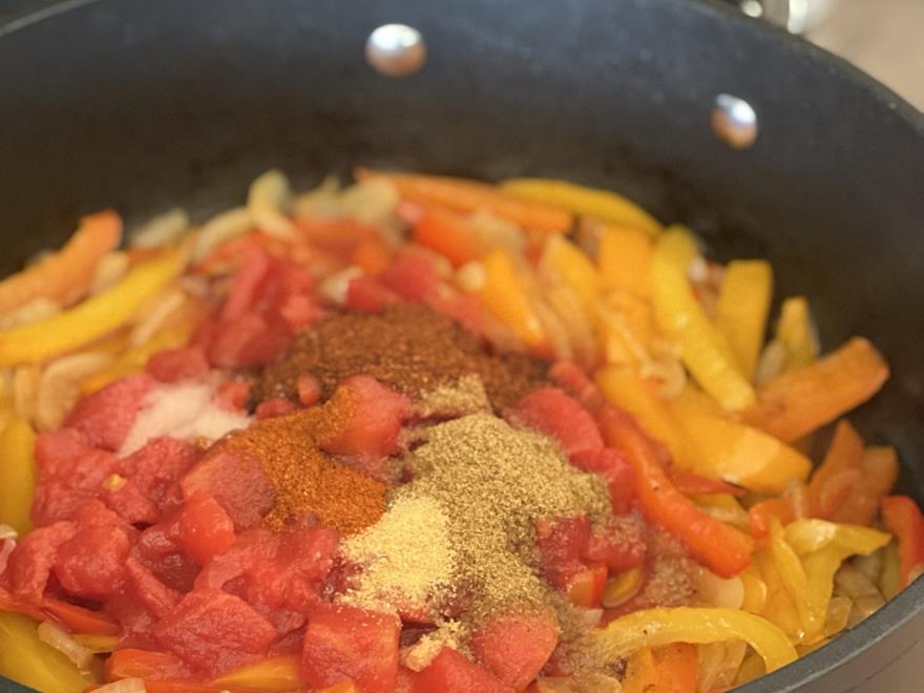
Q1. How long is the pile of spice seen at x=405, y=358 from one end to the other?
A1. I'd say 6 centimeters.

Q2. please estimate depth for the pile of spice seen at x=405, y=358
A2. Approximately 62 centimeters.

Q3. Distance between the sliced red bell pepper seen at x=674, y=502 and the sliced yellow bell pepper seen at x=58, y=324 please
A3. roughly 15 centimeters

